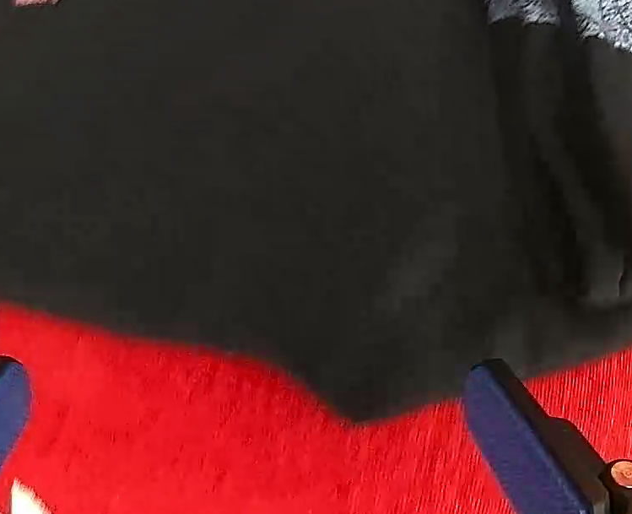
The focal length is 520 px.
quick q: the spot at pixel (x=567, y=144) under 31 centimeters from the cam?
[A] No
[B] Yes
B
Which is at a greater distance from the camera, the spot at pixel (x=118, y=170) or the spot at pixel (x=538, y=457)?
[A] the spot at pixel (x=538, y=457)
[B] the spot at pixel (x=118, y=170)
B
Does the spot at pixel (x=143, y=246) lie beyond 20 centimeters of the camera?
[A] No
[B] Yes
A
